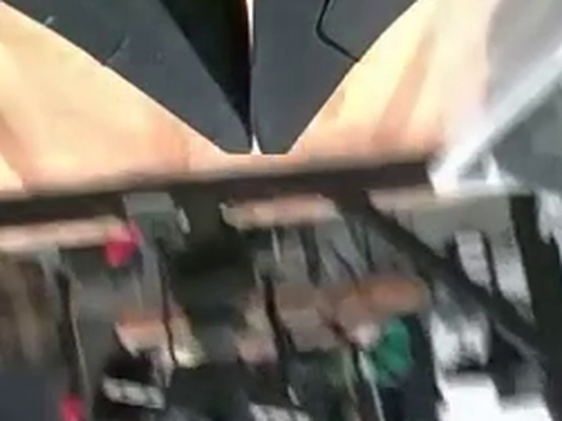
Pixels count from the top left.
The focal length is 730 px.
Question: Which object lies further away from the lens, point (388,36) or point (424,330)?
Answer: point (424,330)

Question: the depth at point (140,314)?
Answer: It's roughly 178.9 centimeters from the lens.

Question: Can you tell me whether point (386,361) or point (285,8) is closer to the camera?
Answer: Point (285,8) is closer to the camera.

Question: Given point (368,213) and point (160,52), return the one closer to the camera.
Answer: Closer: point (160,52)

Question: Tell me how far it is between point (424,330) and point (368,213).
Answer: Best guess: 129.9 centimeters.

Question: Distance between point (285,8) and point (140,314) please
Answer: Just about 177.8 centimeters.

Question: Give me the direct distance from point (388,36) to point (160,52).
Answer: Looks like 50.5 centimeters.

